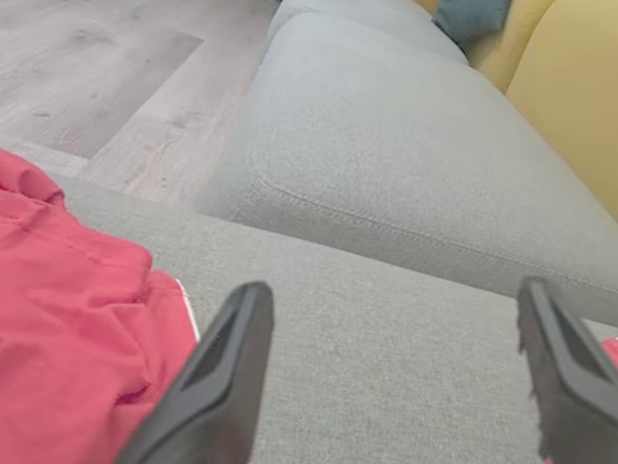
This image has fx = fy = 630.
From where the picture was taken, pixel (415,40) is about 1638 millimetres away.
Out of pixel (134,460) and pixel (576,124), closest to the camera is pixel (134,460).
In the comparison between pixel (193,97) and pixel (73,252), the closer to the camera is pixel (73,252).
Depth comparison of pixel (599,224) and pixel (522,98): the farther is pixel (522,98).
